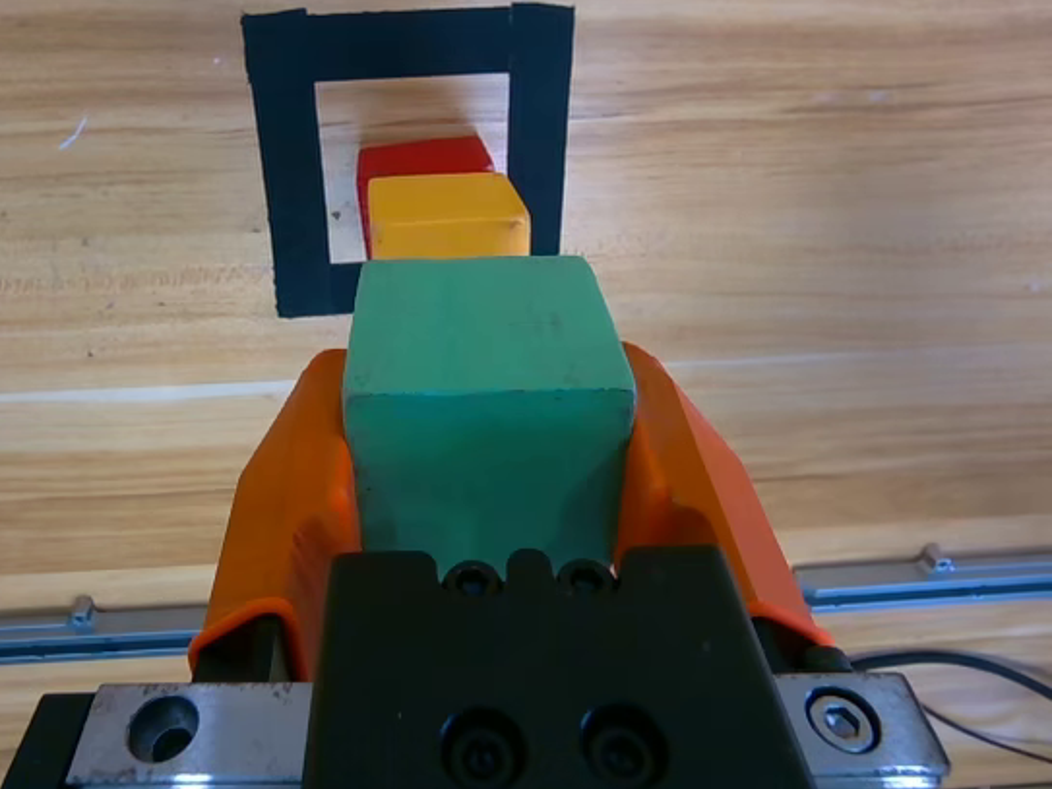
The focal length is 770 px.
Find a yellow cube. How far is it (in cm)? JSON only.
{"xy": [429, 214], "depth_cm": 18.6}
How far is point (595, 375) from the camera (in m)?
0.111
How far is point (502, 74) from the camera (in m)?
0.243
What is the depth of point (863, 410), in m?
0.314
